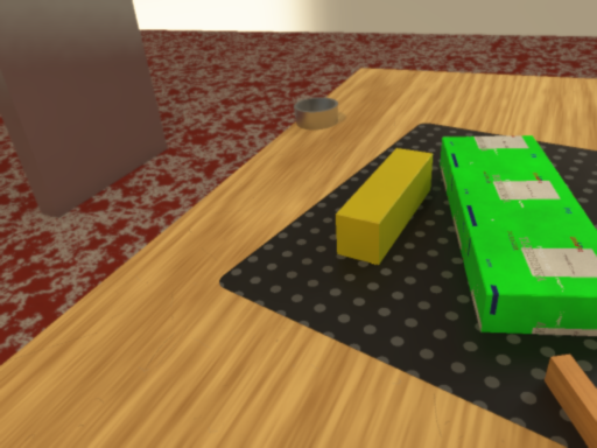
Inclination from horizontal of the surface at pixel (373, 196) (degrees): 0
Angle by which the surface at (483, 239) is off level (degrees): 0
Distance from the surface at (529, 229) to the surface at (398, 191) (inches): 4.0
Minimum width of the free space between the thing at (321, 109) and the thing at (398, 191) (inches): 6.8
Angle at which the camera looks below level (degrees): 32
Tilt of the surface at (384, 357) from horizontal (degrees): 1
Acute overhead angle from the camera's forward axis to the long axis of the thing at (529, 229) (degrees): 10
